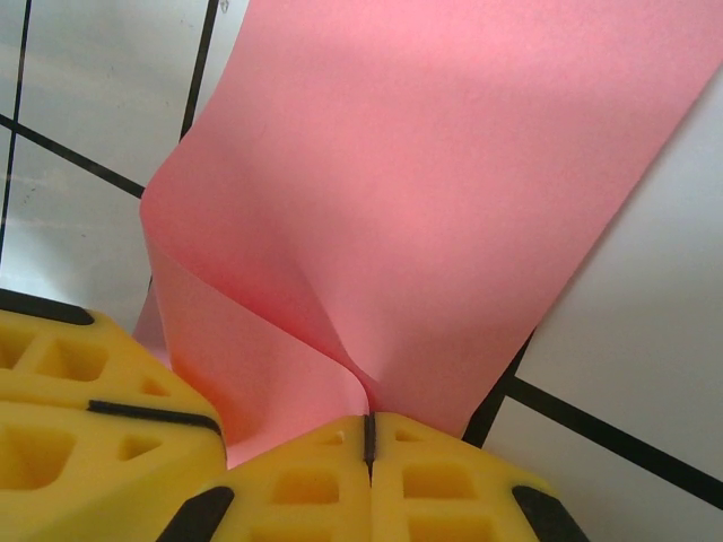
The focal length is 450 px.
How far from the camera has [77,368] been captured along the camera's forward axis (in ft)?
0.290

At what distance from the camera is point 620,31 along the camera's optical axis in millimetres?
69

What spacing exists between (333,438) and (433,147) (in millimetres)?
57

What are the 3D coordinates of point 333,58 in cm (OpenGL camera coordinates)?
(-0.6, 4.7, -9.6)

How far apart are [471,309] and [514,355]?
0.43 inches

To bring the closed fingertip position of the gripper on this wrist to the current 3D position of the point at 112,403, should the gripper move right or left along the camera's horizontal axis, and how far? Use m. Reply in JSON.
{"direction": "left", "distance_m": 0.045}

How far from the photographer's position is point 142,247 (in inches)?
5.29

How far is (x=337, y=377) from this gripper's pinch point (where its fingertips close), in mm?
15

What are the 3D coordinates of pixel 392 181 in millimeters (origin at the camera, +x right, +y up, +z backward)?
(6, 19, -90)

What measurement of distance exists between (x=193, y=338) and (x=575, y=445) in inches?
3.69

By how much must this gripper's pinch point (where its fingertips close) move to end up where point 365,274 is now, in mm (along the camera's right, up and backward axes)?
(-1, 35, -1)

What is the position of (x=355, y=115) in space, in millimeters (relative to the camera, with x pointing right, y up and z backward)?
(-1, 34, -93)

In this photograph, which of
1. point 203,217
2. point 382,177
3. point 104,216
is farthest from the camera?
point 104,216

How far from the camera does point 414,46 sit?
3.41 inches

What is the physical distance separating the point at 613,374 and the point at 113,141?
148 millimetres

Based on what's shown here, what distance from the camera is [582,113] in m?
0.072

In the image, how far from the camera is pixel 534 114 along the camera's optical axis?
0.076 metres

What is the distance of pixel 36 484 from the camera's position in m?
0.070

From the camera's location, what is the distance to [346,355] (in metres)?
0.097

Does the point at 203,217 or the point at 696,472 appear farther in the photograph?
the point at 203,217

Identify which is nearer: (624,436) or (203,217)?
(624,436)

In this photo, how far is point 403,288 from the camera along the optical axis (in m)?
0.090

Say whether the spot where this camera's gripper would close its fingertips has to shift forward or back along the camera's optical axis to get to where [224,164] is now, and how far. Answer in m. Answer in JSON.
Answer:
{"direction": "forward", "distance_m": 0.020}

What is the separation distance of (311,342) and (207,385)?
37 mm

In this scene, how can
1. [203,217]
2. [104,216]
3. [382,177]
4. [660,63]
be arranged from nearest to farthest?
[660,63] < [382,177] < [203,217] < [104,216]

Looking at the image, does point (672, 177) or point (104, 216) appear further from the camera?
point (104, 216)

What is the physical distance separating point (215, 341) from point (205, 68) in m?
0.072
